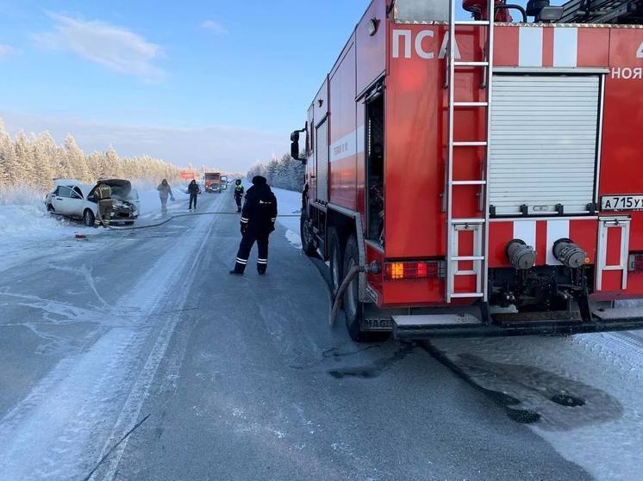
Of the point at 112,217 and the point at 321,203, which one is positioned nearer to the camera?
the point at 321,203

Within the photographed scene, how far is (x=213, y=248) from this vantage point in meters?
12.3

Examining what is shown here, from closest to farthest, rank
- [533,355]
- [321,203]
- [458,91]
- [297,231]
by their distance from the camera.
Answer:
1. [458,91]
2. [533,355]
3. [321,203]
4. [297,231]

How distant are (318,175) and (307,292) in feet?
7.16

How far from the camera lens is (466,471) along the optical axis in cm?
284

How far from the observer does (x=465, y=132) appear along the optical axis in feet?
12.2

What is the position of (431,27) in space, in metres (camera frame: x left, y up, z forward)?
(-0.83, 1.61, 3.65)

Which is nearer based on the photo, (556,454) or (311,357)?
(556,454)

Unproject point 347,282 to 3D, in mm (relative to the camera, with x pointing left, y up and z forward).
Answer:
(-257, -413, 4750)

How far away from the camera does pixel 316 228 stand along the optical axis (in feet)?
29.3

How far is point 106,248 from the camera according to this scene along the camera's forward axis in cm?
1243

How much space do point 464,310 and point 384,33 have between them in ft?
7.52

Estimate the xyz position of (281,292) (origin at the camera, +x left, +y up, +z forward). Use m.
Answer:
(0.63, -0.81, 7.62)

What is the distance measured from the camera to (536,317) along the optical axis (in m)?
3.94

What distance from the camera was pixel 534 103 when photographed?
3.79m

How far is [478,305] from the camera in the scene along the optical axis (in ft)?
13.1

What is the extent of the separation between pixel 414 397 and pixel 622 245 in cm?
211

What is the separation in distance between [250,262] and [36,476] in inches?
304

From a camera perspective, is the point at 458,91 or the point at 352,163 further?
the point at 352,163

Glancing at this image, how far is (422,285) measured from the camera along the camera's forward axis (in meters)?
3.90

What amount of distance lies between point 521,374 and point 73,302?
19.2 ft

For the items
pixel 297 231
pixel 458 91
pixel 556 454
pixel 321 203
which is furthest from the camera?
pixel 297 231

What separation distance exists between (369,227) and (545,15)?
2.33 m
